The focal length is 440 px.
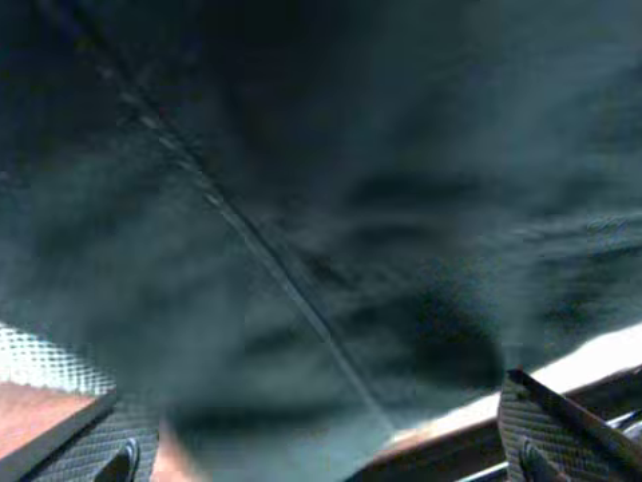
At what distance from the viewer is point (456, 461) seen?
0.704ft

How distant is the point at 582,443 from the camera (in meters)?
0.064

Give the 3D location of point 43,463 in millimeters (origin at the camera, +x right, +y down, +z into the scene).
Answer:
(-39, 31, 61)

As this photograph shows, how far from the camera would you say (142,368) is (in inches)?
4.16

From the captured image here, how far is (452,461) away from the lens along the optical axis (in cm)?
21.4

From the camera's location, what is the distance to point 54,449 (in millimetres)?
64

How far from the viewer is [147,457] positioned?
0.301ft

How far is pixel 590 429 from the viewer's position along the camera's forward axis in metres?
0.066

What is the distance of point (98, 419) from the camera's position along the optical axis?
0.073m

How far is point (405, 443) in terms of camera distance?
194 millimetres
